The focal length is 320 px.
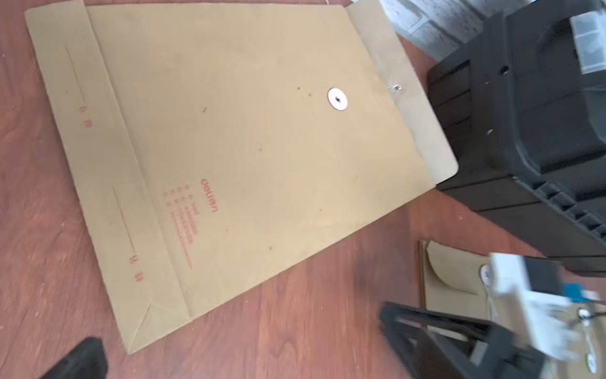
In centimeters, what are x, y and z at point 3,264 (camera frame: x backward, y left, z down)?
(-17.8, 18.3, 4.3)

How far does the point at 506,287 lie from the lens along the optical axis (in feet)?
0.936

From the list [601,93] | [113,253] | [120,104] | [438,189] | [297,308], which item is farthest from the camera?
[438,189]

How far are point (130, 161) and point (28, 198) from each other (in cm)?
6.7

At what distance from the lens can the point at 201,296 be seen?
23.8cm

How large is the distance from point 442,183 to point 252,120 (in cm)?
26.0

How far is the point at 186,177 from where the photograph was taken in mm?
252

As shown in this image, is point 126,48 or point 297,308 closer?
point 126,48

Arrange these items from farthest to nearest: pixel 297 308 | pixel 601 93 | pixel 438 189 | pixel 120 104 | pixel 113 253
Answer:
pixel 438 189 → pixel 601 93 → pixel 297 308 → pixel 120 104 → pixel 113 253

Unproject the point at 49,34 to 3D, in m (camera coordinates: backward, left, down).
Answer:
(-0.212, 0.191, -0.109)

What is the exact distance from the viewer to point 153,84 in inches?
9.92

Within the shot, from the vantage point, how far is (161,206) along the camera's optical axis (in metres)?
0.236

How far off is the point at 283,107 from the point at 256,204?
3.92 inches

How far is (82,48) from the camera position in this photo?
0.223 m

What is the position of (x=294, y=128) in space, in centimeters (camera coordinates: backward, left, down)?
(-31.7, 1.1, -5.7)

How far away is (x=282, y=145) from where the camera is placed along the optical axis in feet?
0.999

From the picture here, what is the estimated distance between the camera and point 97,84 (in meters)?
0.225

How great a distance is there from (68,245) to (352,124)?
0.281 meters

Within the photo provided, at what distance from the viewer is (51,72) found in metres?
0.209

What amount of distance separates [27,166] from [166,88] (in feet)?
0.376

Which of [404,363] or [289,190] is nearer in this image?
[289,190]

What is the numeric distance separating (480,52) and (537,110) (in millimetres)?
115

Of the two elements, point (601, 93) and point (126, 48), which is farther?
point (601, 93)
